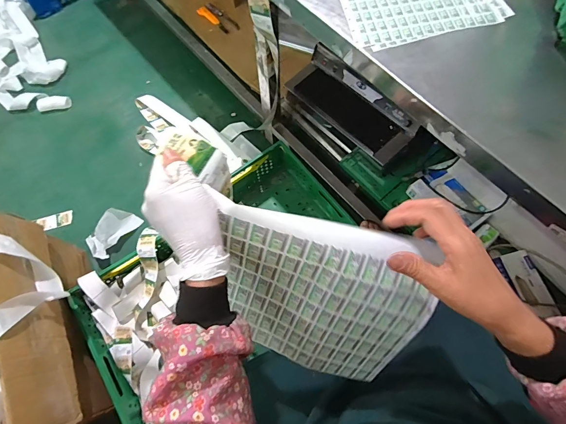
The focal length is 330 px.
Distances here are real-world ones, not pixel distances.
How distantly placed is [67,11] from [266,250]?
2.035 m

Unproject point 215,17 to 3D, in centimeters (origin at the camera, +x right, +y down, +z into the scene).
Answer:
(-28.7, -83.5, 142.1)

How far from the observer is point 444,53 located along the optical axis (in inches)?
24.22

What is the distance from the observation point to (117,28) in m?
1.687

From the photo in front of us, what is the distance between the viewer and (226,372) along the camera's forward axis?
0.304 metres

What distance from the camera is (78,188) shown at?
137.4 cm

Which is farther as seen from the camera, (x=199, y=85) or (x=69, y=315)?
(x=199, y=85)

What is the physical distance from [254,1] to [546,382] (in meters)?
0.831

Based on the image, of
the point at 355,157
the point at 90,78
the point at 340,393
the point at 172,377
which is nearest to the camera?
the point at 172,377

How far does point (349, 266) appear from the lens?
0.336 meters

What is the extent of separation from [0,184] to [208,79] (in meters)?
0.969

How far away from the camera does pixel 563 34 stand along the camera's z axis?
591 mm

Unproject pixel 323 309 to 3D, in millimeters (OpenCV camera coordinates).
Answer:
(45, 109, 370)

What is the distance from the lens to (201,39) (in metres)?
1.429

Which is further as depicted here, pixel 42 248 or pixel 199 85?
pixel 199 85

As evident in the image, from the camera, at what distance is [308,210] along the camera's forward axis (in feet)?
4.426

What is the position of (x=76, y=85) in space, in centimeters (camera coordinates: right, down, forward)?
(-96.0, -58.9, 153.6)

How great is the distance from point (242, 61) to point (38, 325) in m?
1.229

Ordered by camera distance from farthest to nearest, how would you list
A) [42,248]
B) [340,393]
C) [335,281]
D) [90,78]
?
[90,78] > [42,248] > [340,393] > [335,281]

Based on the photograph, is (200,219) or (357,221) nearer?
(200,219)

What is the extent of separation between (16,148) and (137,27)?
815 millimetres

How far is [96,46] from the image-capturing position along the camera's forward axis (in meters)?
1.645

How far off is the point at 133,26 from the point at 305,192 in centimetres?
125.3
